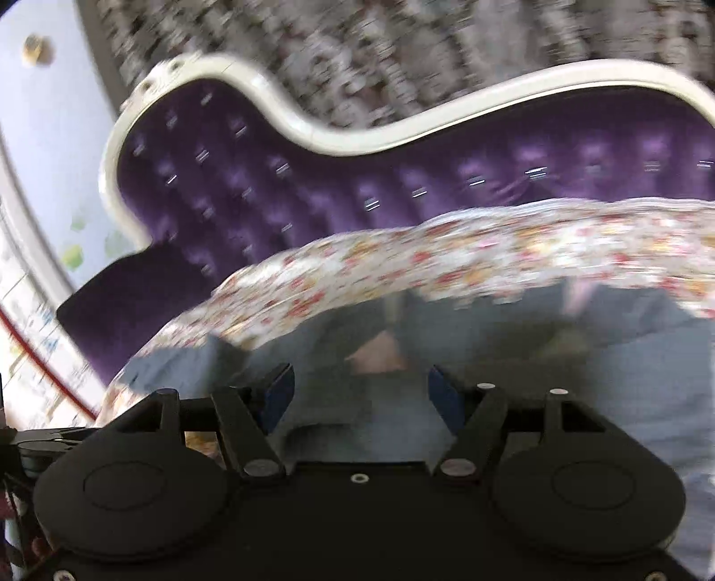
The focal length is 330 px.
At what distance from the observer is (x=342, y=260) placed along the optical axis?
494 mm

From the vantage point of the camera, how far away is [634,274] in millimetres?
247

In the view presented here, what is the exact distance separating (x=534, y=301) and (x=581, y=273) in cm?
6.9

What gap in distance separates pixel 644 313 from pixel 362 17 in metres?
0.587

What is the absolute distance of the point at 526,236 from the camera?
36.1 centimetres

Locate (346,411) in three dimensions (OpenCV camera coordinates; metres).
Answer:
(-0.013, 0.095, 0.261)

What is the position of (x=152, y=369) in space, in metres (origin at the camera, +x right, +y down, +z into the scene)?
(-0.326, 0.118, 0.437)

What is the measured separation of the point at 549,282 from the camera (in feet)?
0.954

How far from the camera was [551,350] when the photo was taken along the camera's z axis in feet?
0.743

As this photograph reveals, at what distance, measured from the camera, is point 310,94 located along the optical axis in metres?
0.532

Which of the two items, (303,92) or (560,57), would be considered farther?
(303,92)

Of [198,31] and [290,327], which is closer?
[290,327]

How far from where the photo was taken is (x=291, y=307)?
455mm

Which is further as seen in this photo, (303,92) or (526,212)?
(303,92)

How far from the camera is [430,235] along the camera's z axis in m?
0.463

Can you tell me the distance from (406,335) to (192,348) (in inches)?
12.91

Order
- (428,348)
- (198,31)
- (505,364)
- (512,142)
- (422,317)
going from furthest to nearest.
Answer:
1. (198,31)
2. (512,142)
3. (422,317)
4. (428,348)
5. (505,364)

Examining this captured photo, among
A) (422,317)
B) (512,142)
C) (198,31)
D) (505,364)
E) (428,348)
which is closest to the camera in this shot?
(505,364)

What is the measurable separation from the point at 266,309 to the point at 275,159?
30.8cm

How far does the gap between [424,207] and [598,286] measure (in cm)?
32.1

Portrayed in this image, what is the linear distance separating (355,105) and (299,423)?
0.506 m

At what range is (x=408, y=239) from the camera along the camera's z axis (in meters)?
0.478

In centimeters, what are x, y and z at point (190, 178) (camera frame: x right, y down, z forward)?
(-36.4, -24.4, 60.9)
